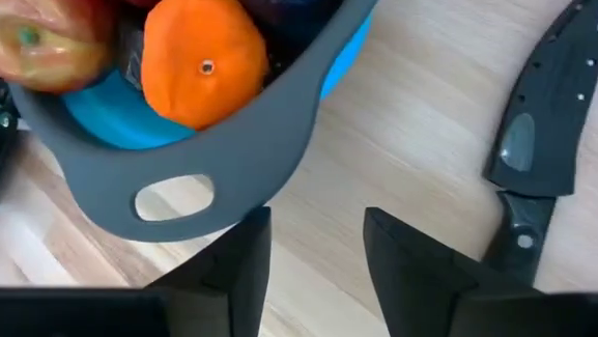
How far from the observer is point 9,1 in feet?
0.375

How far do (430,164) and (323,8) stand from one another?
0.331 feet

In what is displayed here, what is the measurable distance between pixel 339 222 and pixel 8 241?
37.0 cm

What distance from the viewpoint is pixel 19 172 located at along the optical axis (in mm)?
341

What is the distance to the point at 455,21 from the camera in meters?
0.172

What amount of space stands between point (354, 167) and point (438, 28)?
0.276 feet

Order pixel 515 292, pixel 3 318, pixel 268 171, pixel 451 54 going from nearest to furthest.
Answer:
1. pixel 3 318
2. pixel 515 292
3. pixel 268 171
4. pixel 451 54

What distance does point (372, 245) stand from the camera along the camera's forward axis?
0.098m

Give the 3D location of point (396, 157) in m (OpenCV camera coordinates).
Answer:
(0.052, -0.006, 0.183)

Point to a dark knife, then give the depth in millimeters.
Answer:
(540, 140), 156 millimeters

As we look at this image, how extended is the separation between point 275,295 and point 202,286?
0.529 ft

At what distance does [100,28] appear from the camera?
5.07 inches

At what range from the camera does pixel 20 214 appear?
341 mm

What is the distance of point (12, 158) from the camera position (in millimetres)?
344

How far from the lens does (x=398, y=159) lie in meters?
0.183

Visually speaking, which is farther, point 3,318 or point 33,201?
point 33,201

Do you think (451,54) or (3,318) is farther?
(451,54)

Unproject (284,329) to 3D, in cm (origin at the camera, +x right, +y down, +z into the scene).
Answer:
(-0.9, 10.0, 21.0)

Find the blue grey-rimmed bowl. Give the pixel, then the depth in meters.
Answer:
(214,162), 0.104 meters
